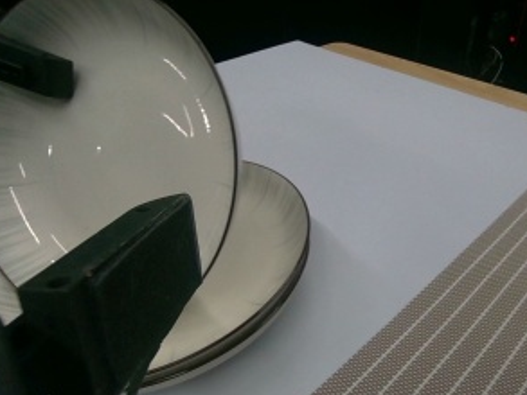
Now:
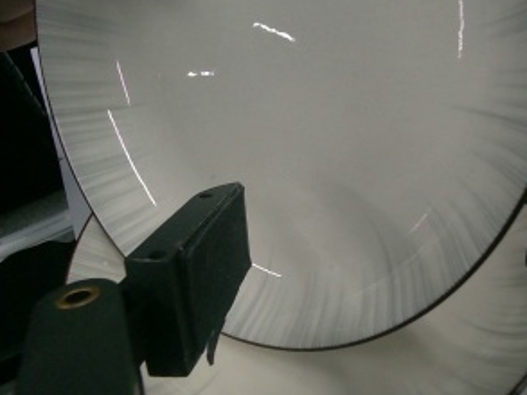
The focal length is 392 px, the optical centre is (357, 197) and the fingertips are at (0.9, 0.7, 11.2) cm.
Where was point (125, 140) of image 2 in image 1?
[21, 207]
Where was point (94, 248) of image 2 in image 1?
out of view
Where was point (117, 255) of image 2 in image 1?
[13, 292]
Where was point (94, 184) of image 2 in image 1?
out of view
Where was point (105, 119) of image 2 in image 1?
[6, 193]
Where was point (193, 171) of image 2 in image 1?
[74, 224]
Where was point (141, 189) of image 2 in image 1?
[32, 239]
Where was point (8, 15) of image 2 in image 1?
out of view
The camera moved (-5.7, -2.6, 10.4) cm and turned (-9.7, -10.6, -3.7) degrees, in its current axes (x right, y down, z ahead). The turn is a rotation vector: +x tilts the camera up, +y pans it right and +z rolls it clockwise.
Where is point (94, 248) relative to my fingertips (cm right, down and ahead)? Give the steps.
In image 1: out of view, so can't triangulate
Estimated depth ≈ 15.2 cm
Right of the camera = (x - centre x) × depth / focal length = (94 - 357) × 15.2 / 392 = -10.2 cm
Down from the camera = (y - centre y) × depth / focal length = (248 - 197) × 15.2 / 392 = 2.0 cm
From the fingertips = (right, down, depth) - fingertips = (-10.2, 2.0, 15.2) - (0.9, 0.7, 11.2) = (-11.1, 1.3, 4.0) cm
Between the fingers? no
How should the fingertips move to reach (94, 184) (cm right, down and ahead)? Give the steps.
In image 1: out of view, so can't triangulate
Estimated depth ≈ 16.1 cm
Right of the camera = (x - centre x) × depth / focal length = (94 - 357) × 16.1 / 392 = -10.8 cm
Down from the camera = (y - centre y) × depth / focal length = (184 - 197) × 16.1 / 392 = -0.5 cm
From the fingertips = (right, down, depth) - fingertips = (-10.8, -0.5, 16.1) - (0.9, 0.7, 11.2) = (-11.7, -1.2, 4.9) cm
Between the fingers? no
